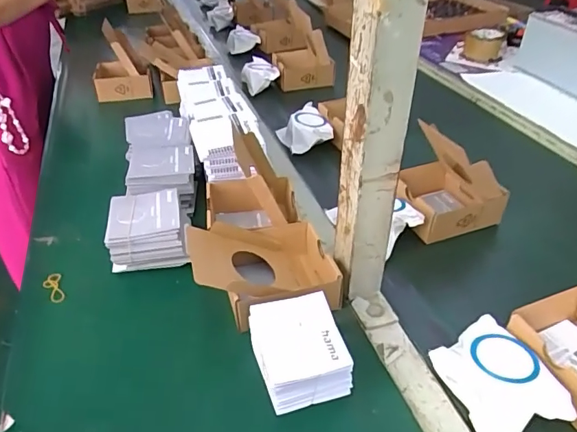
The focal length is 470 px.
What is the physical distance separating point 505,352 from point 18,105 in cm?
86.9

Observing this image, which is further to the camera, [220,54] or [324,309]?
[220,54]

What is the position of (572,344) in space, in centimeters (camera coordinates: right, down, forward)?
(27.3, 12.4, 48.0)

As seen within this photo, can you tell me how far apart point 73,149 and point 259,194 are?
0.85 meters

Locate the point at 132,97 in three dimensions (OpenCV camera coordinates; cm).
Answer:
(-31.7, -24.1, 94.5)

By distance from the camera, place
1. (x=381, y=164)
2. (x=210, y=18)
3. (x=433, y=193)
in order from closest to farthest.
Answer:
(x=381, y=164)
(x=433, y=193)
(x=210, y=18)

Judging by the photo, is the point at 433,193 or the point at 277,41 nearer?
the point at 433,193

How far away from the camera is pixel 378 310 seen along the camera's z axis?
50.7 centimetres

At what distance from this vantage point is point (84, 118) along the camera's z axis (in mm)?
1160

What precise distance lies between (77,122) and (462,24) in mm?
993

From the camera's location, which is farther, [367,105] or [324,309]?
[324,309]

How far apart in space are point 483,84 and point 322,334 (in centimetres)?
83.3

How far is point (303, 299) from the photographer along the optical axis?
44.0 centimetres

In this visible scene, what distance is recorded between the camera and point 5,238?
999 millimetres

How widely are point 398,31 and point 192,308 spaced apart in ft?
1.13

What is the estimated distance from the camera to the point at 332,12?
1.35 m

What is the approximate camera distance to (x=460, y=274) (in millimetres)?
652

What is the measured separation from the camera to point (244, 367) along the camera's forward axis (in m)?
0.48

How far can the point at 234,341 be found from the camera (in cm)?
49.0

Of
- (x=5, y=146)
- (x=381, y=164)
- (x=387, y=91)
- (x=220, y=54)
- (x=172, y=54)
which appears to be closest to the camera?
(x=387, y=91)

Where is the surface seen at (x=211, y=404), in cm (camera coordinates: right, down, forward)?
(-8.0, 19.6, 48.8)

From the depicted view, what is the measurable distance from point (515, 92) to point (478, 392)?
2.530 ft

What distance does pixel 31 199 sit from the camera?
0.94m
